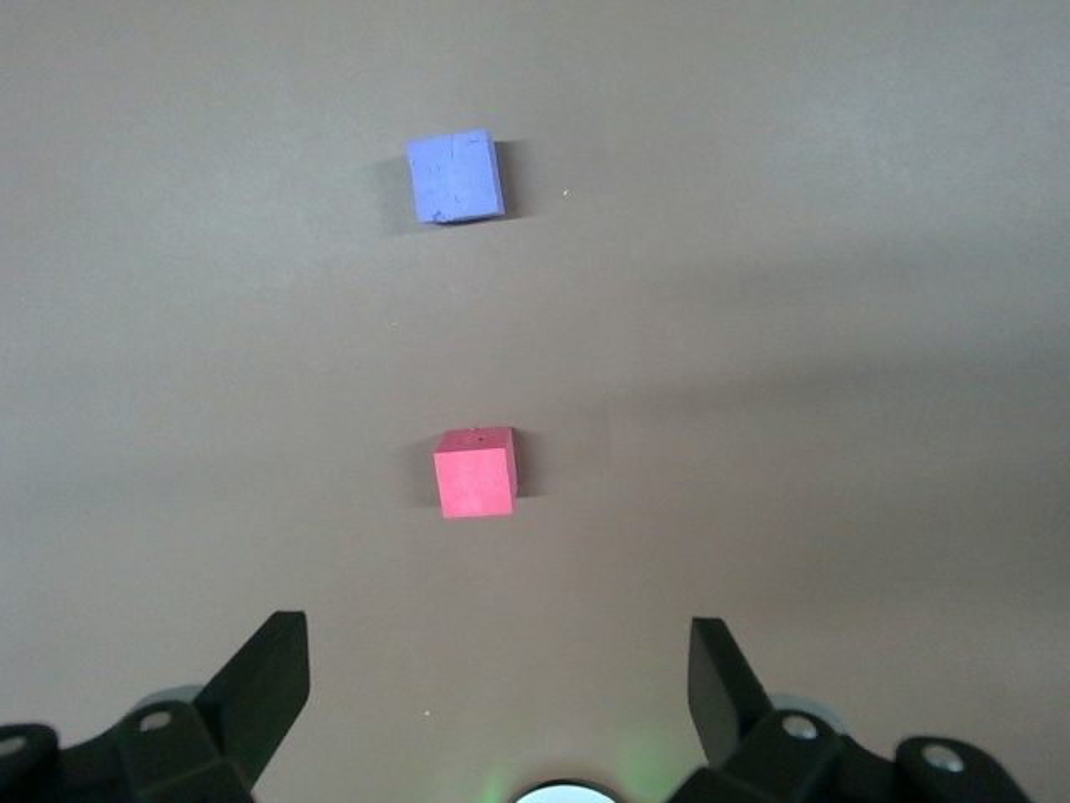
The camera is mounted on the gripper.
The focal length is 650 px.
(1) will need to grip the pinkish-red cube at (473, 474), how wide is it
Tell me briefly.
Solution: Width-wise, the pinkish-red cube at (473, 474) comes in at 6.7 centimeters.
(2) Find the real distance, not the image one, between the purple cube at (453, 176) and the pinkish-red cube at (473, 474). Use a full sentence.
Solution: The segment joining the purple cube at (453, 176) and the pinkish-red cube at (473, 474) has a length of 23.5 centimeters.
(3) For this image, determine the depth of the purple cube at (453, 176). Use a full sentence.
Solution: In this image, the depth of the purple cube at (453, 176) is roughly 47.8 centimeters.
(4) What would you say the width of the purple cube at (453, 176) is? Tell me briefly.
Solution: Width-wise, the purple cube at (453, 176) comes in at 6.5 centimeters.
